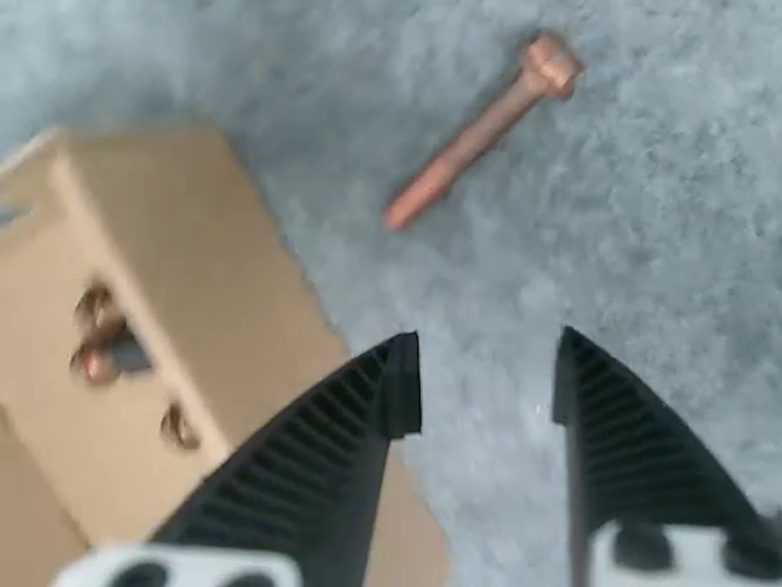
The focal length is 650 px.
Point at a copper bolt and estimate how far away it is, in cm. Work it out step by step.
Location: (177, 429)
Opposite edges: (165, 412), (188, 450)
Apparent size = sqrt((188 - 165)^2 + (450 - 412)^2) = 44 px
Actual size: about 1.7 cm
Depth = focal length * actual size / apparent size = 650 * 1.7 / 44 = 25.1 cm
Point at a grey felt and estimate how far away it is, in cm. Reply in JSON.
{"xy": [709, 213], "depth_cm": 18.4}
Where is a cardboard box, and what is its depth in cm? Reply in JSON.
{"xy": [154, 214], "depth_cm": 18.0}
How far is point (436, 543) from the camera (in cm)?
24.2
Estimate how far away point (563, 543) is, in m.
0.23
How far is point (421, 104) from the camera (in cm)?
20.0
